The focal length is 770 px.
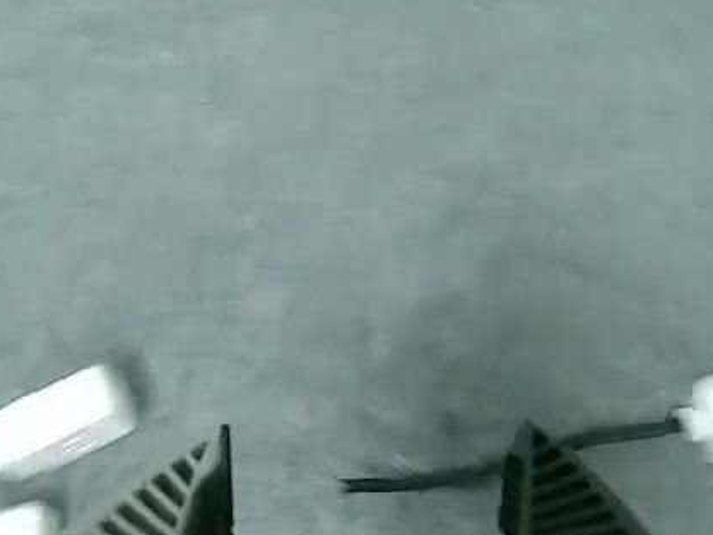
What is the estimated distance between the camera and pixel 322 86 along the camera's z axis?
12.64 inches

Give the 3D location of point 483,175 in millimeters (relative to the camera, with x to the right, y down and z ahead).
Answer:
(48, -35, 303)

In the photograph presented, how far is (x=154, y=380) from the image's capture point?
27.8 centimetres

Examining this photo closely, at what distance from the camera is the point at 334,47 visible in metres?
0.327

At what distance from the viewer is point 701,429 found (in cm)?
26.4

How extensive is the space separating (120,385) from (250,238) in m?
0.074

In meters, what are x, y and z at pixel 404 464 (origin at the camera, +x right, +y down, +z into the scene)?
(0.017, 0.068, 0.265)

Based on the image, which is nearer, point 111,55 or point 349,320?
point 349,320

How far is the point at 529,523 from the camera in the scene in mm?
97

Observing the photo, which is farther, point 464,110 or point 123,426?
point 464,110

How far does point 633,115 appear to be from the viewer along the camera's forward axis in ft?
1.005

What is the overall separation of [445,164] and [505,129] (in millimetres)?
27

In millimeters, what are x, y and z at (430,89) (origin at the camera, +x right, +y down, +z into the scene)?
(29, -71, 318)

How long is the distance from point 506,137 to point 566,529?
0.753ft

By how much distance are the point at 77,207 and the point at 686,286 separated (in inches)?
9.12

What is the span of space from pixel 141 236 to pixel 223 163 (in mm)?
44

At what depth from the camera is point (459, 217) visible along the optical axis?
0.974ft

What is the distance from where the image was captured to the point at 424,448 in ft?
0.874

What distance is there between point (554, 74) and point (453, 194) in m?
0.064

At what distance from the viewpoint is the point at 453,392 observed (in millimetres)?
273

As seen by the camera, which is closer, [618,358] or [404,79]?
[618,358]
